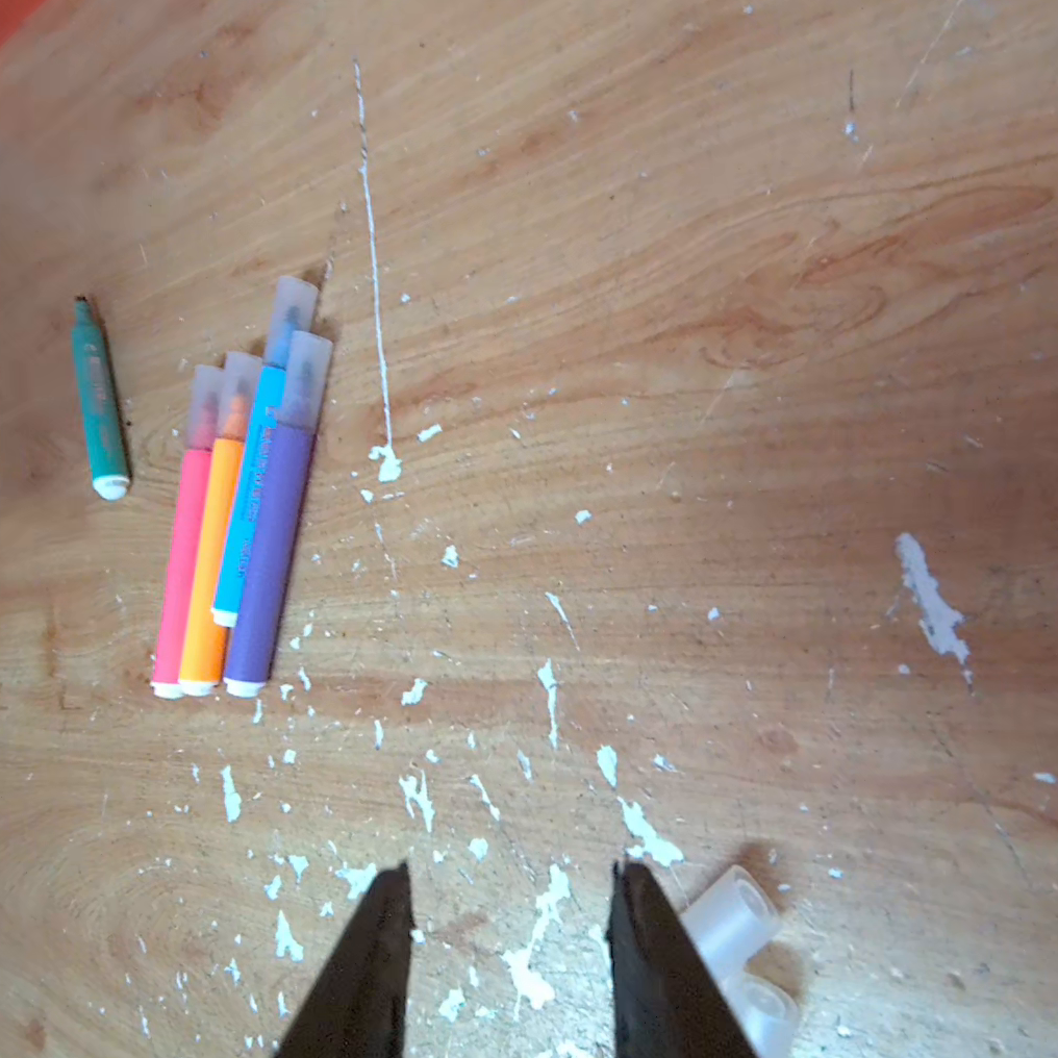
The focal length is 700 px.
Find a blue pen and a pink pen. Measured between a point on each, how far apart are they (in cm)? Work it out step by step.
Blue pen: at (295, 306), depth: about 28.5 cm
Pink pen: at (204, 410), depth: about 30.6 cm
Gap across the image: about 5.9 cm
Depth gap = 30.6 - 28.5 = 2.1 cm
Distance = sqrt(gap across the image^2 + depth gap^2) = sqrt(5.9^2 + 2.1^2) = 6.3 cm
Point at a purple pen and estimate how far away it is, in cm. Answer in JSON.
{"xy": [253, 645], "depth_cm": 26.8}
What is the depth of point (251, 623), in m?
0.269
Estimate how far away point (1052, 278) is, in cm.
15.6
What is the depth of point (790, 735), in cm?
17.2
